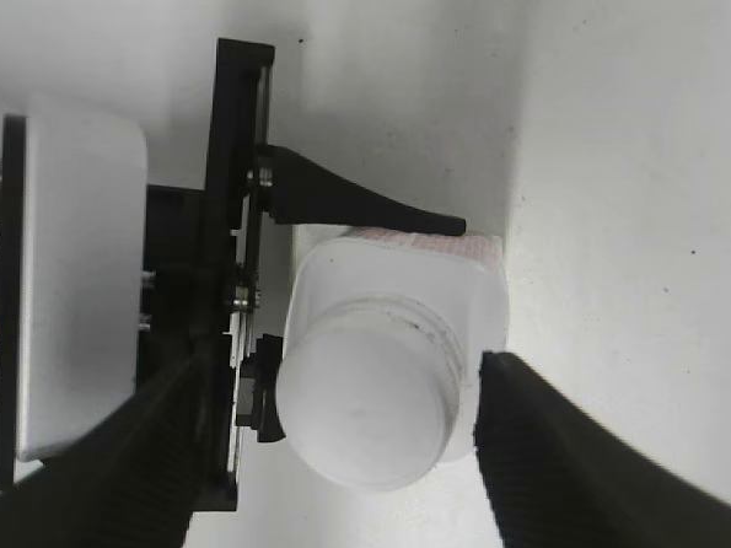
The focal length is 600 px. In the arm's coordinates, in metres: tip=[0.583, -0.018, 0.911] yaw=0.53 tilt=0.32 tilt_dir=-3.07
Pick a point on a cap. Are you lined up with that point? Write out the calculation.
Cap: pixel (365, 398)
Going straight down, the gripper lands at: (343, 399)
Error right in the picture: about 0.004 m
Error up in the picture: about 0.000 m
Picture right, in the arm's axes = (cos(yaw), sin(yaw)) = (cos(0.53), sin(0.53)) = (0.863, 0.506)
Picture up, in the arm's axes = (-sin(yaw), cos(yaw)) = (-0.506, 0.863)
Move = error right * picture right + error up * picture up = 0.004 * (0.863, 0.506) + 0.000 * (-0.506, 0.863) = (0.003, 0.002) m
Target = tip + move = (0.583, -0.018) + (0.003, 0.002) = (0.586, -0.016) m
Length of the move = sqrt(0.003^2 + 0.002^2) = 0.004 m
Lined up (within 0.02 m)? 0.004 < 0.02, so yes
